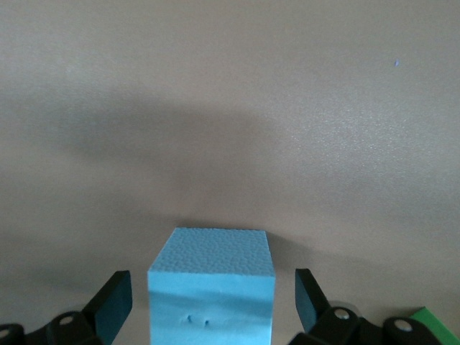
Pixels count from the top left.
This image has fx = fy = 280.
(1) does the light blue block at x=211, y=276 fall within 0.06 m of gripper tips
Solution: Yes.
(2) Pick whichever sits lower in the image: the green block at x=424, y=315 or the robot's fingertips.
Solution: The green block at x=424, y=315.
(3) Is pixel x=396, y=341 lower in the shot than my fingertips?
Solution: Yes.
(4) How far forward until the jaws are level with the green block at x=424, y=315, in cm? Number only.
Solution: 1.6
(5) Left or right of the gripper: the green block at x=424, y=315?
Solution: right
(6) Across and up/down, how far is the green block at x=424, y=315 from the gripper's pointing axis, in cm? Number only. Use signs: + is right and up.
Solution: (14.1, -3.8)
